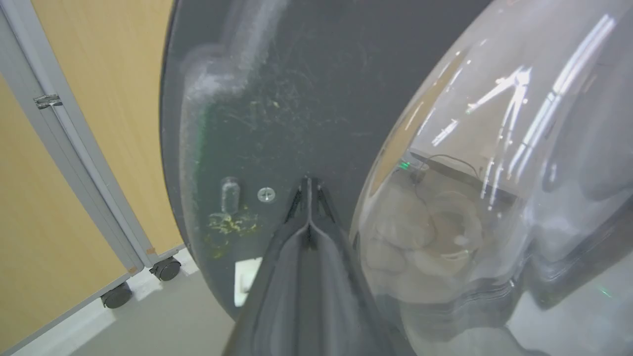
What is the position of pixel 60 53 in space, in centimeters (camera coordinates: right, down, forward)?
(-32.4, -15.2, 28.8)

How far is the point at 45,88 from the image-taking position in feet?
0.928

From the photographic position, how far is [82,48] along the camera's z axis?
303mm

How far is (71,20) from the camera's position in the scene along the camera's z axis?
0.284 m

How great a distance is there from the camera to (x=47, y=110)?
0.944ft

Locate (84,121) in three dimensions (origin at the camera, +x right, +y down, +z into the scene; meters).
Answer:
(-0.325, -0.071, 0.330)

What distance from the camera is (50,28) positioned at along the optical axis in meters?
0.274

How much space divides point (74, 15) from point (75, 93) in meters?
0.098

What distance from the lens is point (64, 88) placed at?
0.973 feet

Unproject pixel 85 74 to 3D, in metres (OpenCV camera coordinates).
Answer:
(-0.312, -0.134, 0.316)

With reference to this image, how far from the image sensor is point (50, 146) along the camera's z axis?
302 mm

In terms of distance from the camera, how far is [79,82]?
1.019ft

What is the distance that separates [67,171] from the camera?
1.079 feet
